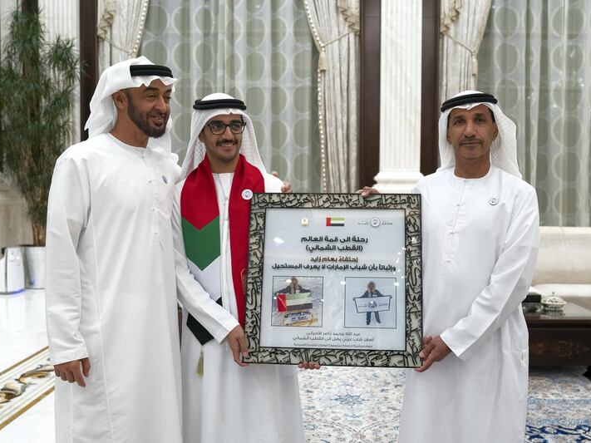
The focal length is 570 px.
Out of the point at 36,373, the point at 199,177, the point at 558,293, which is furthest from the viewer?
the point at 558,293

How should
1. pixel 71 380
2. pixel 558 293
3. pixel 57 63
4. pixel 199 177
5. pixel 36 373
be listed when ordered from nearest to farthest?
pixel 71 380, pixel 199 177, pixel 36 373, pixel 558 293, pixel 57 63

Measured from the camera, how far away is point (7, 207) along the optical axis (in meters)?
6.58

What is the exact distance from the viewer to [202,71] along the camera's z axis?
6647 mm

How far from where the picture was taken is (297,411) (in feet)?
7.15

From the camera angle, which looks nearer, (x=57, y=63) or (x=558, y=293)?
(x=558, y=293)

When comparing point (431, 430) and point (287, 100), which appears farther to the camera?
point (287, 100)

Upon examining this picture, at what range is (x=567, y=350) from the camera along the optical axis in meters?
3.89

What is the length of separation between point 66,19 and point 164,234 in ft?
17.5

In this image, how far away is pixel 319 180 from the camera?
674 cm

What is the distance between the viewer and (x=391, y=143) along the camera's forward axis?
6201mm

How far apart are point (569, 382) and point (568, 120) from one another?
379 centimetres

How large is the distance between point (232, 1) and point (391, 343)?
5.61 meters

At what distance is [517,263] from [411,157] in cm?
433

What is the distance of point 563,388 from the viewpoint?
3.75 m

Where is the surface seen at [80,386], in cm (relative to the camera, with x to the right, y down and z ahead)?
(-70, 54, 188)

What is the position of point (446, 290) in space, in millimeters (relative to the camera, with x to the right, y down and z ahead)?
(544, 248, 2069)

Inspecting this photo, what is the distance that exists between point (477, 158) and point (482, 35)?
4875 millimetres

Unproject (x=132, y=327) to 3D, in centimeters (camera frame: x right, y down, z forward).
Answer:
(-55, 36, 193)

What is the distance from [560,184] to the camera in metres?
6.65

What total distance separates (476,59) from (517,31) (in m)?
0.58

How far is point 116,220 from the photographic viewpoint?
6.41ft

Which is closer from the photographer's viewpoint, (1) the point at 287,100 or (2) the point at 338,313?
(2) the point at 338,313
